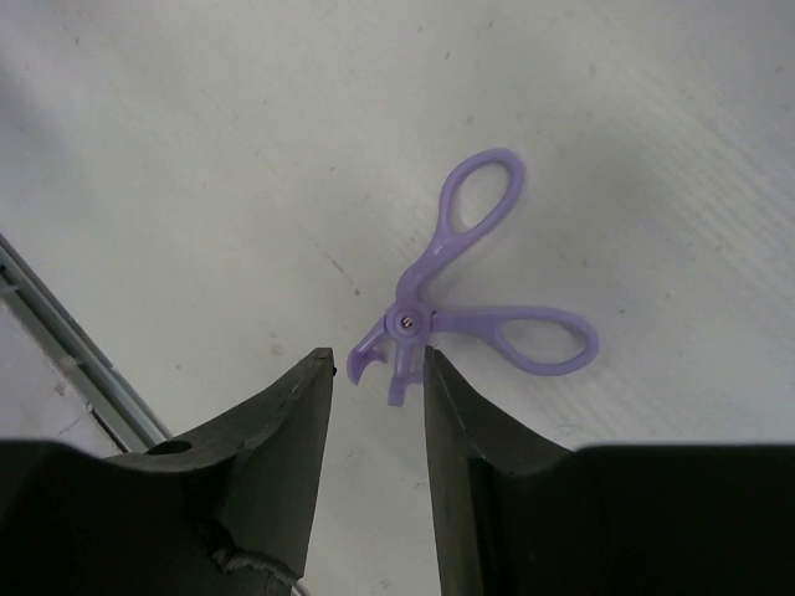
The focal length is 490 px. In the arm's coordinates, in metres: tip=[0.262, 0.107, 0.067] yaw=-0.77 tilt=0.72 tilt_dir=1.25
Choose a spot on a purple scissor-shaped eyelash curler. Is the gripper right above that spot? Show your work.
Purple scissor-shaped eyelash curler: at (410, 322)
Spot straight below the gripper: (418, 325)
Error right in the picture: about -0.004 m
Error up in the picture: about 0.001 m
Picture right, in the arm's axes = (cos(yaw), sin(yaw)) = (cos(-0.77), sin(-0.77)) = (0.718, -0.696)
Picture up, in the arm's axes = (-sin(yaw), cos(yaw)) = (0.696, 0.718)
Move = error right * picture right + error up * picture up = -0.004 * (0.718, -0.696) + 0.001 * (0.696, 0.718) = (-0.002, 0.004) m
New position = tip + move = (0.262, 0.107) + (-0.002, 0.004) = (0.260, 0.111) m
Length of the move = sqrt((-0.002)^2 + 0.004^2) = 0.004 m
Lined up (within 0.02 m)? 0.004 < 0.02, so yes
